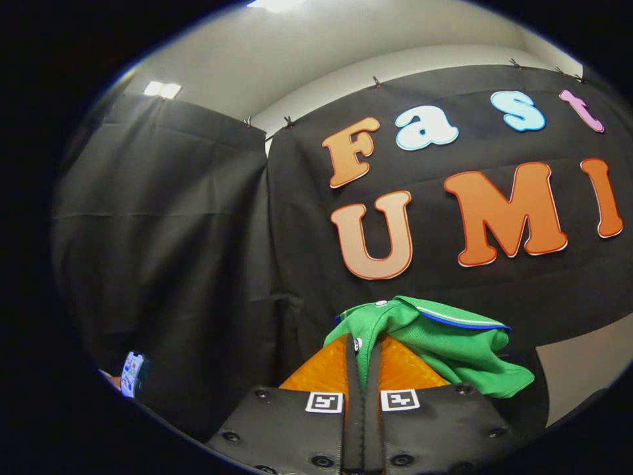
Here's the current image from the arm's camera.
**Which is nearer in depth, pixel (286,220) or the black cloth wall @ (186,251)?**
black cloth wall @ (186,251)

**When you look at this photo, can you tell me which of the two, pixel (450,342) or pixel (256,189), is positioned farther away from the camera that took it?**
pixel (256,189)

**Determine the distance from pixel (450,342) to the black cloth wall @ (186,251). In cm, please. Number only.**
75.4

